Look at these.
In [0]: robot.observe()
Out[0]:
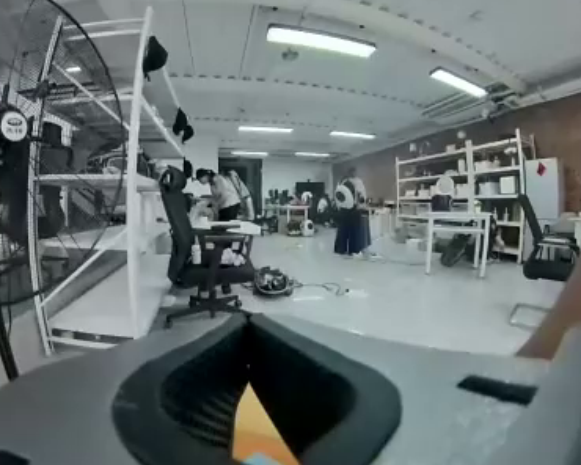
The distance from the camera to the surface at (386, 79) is 3.49 m.
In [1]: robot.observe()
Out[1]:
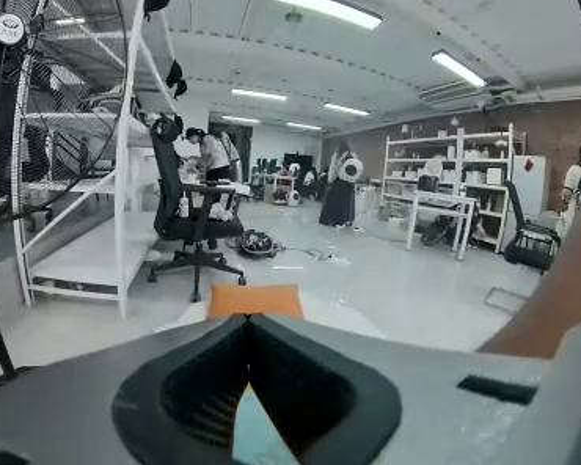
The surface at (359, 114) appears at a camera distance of 5.65 m.
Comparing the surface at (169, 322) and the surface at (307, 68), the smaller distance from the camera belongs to the surface at (169, 322).
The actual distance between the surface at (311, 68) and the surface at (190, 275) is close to 4.31 m.
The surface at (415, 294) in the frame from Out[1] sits 1.96 m from the camera.
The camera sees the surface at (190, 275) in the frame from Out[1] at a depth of 1.74 m.
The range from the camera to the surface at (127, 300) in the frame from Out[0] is 1.48 m.
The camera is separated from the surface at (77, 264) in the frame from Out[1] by 1.11 m.
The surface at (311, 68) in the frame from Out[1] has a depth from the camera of 3.95 m.
